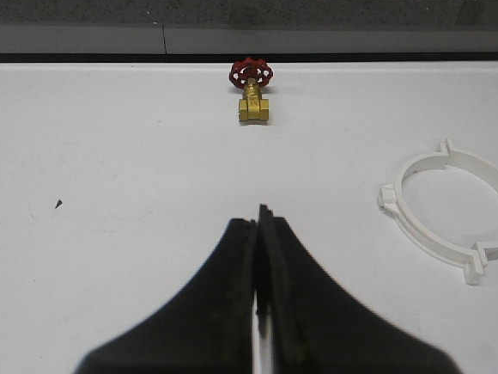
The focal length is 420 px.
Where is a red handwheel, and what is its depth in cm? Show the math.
Pixel: (252, 68)
Opposite edges: (230, 74), (272, 70)
Span in the image = sqrt((272 - 230)^2 + (74 - 70)^2) = 42 px
Actual span: about 5.0 cm
Distance from the camera = focal length * actual span / span in the image = 420 * 5.0 / 42 = 50.0 cm
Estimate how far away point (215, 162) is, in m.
0.438
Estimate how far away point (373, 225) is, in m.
0.389
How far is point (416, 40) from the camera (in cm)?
57.2
